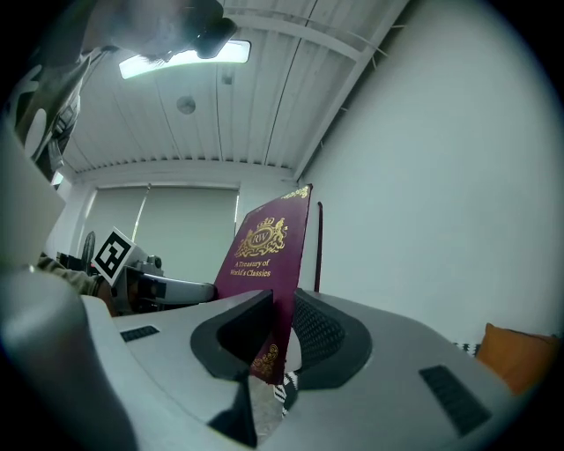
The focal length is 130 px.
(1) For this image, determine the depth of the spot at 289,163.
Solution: Approx. 2.11 m
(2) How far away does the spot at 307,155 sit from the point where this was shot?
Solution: Approx. 1.72 m
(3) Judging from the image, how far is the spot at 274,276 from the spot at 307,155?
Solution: Approx. 1.93 m
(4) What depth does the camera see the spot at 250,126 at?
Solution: Approx. 1.45 m
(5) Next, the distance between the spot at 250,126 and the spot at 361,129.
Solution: Approx. 1.29 m
